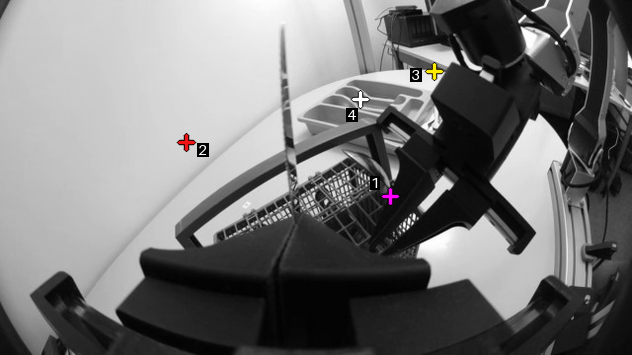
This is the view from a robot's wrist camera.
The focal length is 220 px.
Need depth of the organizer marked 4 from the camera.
26.3 inches

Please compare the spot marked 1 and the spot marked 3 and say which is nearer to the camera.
The spot marked 1

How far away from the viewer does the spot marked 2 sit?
23.7 inches

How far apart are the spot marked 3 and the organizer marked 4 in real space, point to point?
16.0 inches

